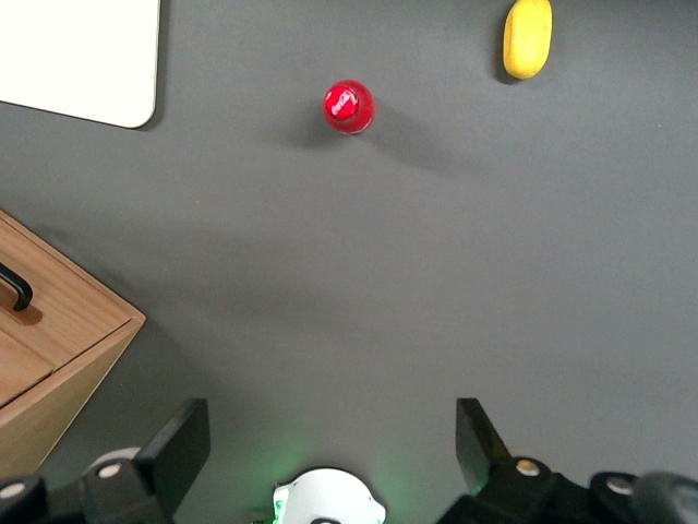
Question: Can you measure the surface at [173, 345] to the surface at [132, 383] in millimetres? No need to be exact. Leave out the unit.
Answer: 101

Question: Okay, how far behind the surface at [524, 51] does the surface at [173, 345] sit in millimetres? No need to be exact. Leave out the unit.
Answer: 172

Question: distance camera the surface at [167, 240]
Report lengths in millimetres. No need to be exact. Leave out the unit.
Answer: 579

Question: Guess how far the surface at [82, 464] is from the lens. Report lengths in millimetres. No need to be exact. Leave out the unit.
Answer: 697

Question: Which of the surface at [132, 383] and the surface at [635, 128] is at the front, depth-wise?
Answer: surface at [635, 128]

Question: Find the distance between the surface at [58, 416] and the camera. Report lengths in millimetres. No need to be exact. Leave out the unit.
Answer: 536

